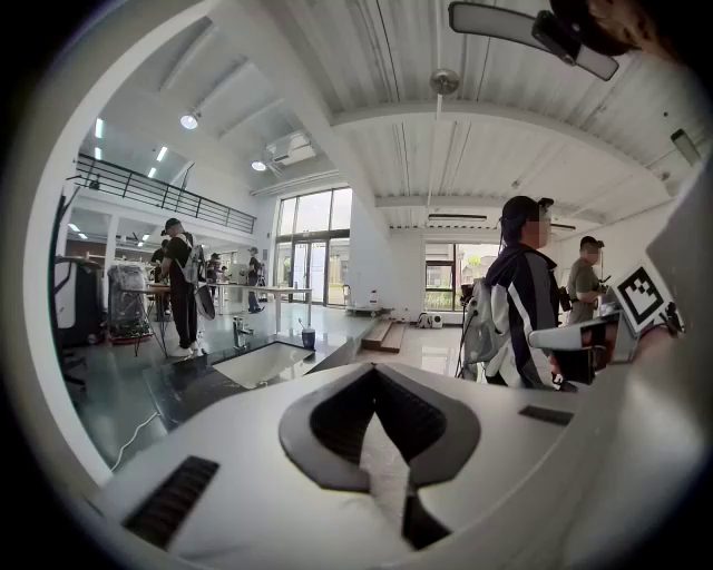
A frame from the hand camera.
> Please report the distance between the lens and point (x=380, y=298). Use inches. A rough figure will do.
About 188 inches.
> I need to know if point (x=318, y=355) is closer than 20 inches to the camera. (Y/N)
N.
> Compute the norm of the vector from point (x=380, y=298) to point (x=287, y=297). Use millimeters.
About 3189 millimeters.
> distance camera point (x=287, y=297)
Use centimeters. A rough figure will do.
About 550 centimeters.
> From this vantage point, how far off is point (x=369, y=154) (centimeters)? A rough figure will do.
About 179 centimeters.
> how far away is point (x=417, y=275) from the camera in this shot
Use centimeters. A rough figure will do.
About 460 centimeters.
